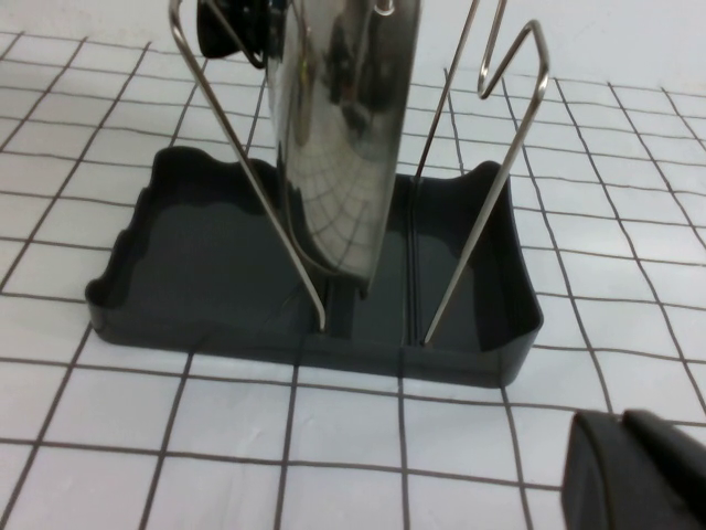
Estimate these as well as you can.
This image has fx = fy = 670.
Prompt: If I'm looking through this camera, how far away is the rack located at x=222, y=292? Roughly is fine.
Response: About 0.36 meters.

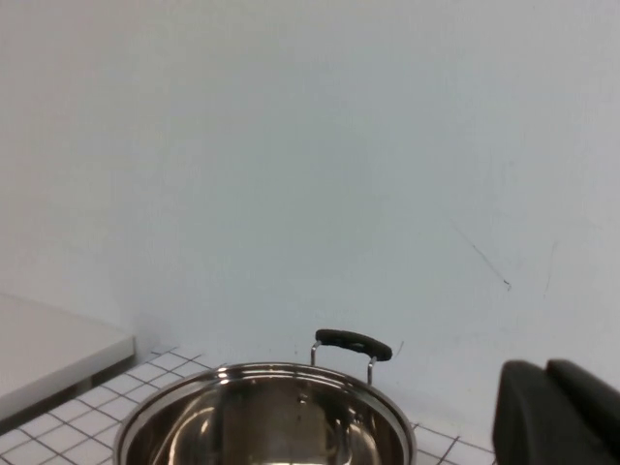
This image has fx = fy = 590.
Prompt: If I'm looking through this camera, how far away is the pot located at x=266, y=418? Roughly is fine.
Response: About 0.55 meters.

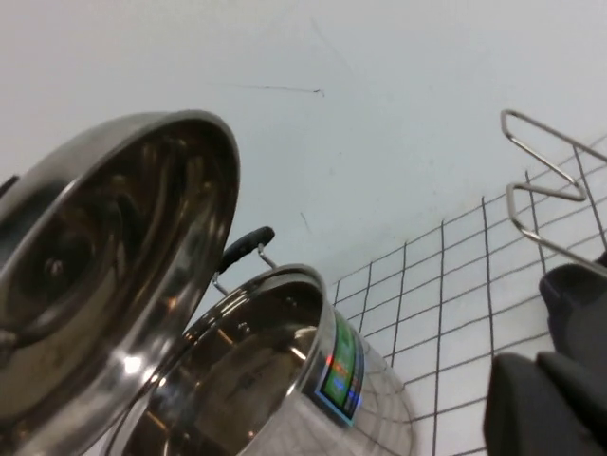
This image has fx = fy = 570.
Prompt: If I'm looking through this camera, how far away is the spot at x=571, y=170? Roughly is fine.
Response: About 0.54 meters.

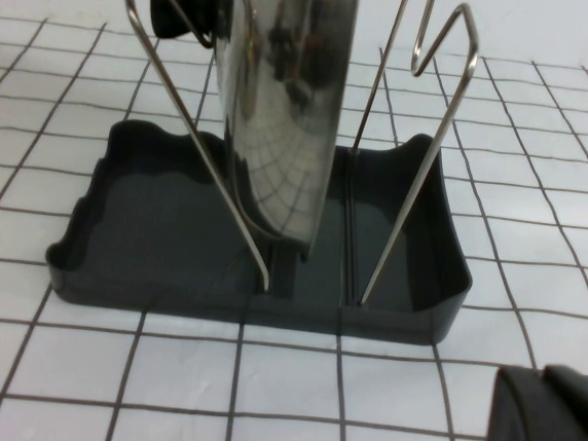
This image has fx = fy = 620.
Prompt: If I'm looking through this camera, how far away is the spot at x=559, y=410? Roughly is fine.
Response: About 0.10 meters.

